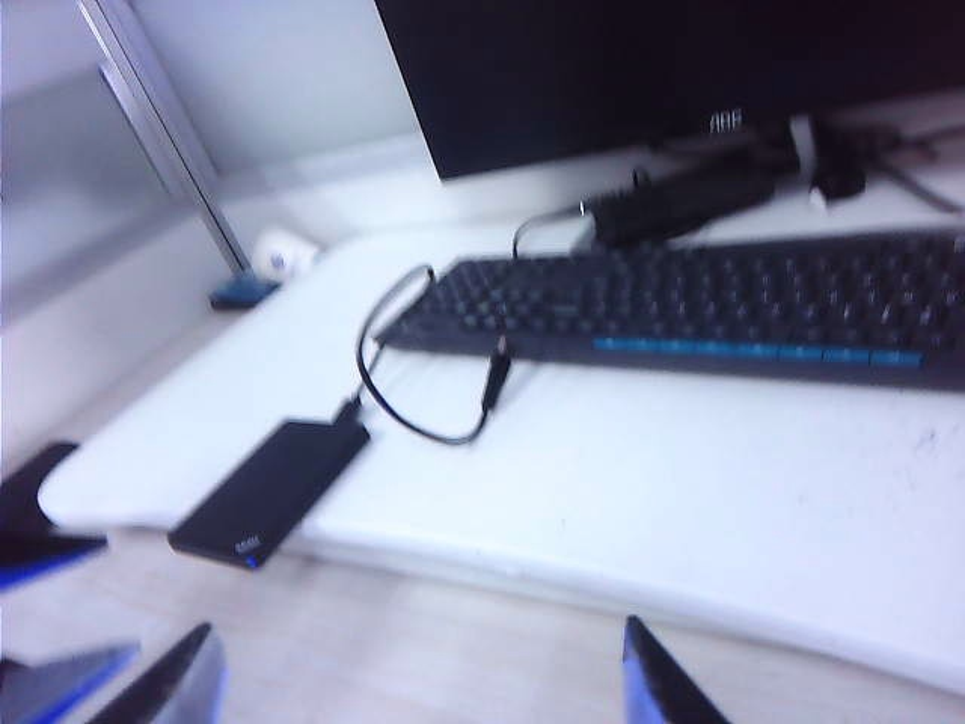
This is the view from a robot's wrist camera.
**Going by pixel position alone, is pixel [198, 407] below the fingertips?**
No.

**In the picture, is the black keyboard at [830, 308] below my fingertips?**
No.

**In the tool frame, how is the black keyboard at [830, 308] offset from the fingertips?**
Shift 0.195 m to the right, 0.098 m down and 0.291 m forward.

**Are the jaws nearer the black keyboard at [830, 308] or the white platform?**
The white platform is the closer one.

